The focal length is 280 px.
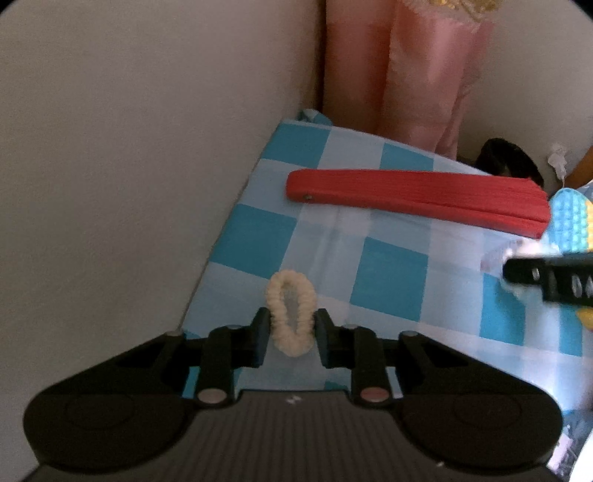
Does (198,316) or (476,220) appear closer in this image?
(198,316)

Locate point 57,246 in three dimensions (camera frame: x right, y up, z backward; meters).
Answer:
(-0.087, 0.001, -0.074)

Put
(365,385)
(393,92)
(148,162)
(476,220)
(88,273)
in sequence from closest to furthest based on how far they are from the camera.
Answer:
(365,385) → (88,273) → (148,162) → (476,220) → (393,92)

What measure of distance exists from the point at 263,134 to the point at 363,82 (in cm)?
19.8

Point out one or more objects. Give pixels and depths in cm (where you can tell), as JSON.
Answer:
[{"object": "blue-checked cloth", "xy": [388, 281], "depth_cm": 19.2}, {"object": "wall", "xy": [111, 167], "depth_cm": 9.2}, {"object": "cream scrunchie", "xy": [291, 312]}]

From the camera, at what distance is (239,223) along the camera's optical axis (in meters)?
0.22

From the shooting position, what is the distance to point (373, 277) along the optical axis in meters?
0.19

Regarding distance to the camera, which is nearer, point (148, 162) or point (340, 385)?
point (148, 162)

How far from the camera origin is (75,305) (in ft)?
0.29

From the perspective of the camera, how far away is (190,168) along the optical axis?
15.0cm

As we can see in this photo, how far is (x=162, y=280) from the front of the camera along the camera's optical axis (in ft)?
0.50

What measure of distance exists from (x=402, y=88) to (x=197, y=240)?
280 millimetres

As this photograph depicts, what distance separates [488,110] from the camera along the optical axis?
675 mm

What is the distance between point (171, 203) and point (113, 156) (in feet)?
0.17

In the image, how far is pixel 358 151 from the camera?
247 millimetres

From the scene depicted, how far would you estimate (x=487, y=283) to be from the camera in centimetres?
18.7

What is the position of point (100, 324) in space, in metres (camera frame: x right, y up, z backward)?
(-0.093, -0.037, -0.105)

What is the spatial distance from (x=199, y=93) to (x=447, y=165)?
0.23 m
